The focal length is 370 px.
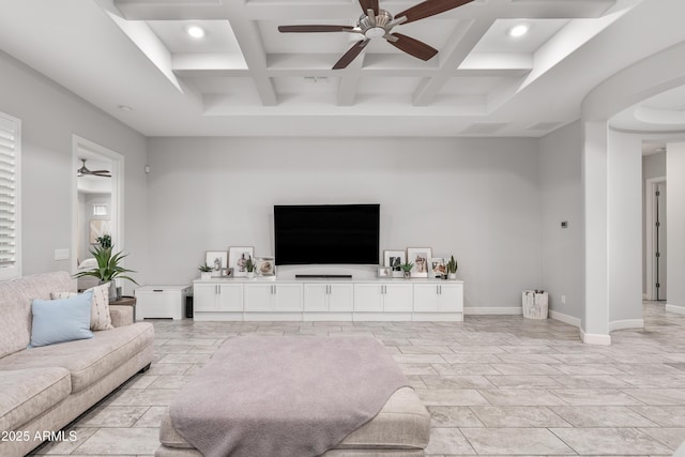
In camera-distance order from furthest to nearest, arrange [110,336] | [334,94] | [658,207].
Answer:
[658,207]
[334,94]
[110,336]

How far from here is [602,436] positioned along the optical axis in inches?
94.7

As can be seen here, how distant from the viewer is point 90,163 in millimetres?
8562

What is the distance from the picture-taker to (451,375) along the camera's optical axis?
3434 millimetres

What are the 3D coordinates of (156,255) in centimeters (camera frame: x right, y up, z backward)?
(-298, -43, -600)

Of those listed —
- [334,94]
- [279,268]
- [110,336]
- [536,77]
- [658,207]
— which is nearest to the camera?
[110,336]

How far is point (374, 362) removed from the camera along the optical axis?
2.43 meters

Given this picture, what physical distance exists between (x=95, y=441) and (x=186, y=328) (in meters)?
2.89

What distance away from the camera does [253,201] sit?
19.8 feet

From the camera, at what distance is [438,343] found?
4.50 meters

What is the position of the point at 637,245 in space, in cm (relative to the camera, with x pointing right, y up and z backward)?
(421, -24, -534)

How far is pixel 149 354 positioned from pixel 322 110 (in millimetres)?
3466

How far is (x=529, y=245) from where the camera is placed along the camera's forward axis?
6137 mm

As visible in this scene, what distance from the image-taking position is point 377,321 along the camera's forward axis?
559 centimetres

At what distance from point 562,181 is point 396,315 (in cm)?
319

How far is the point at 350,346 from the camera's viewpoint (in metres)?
2.75

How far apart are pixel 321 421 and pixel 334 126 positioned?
439 cm

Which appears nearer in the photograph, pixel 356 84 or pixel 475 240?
pixel 356 84

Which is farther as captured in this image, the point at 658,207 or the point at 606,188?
the point at 658,207

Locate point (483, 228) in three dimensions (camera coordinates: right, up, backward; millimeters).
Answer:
(2305, 0, -6129)

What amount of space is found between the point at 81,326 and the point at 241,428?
2031 millimetres

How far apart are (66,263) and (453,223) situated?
5238mm

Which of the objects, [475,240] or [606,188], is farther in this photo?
[475,240]
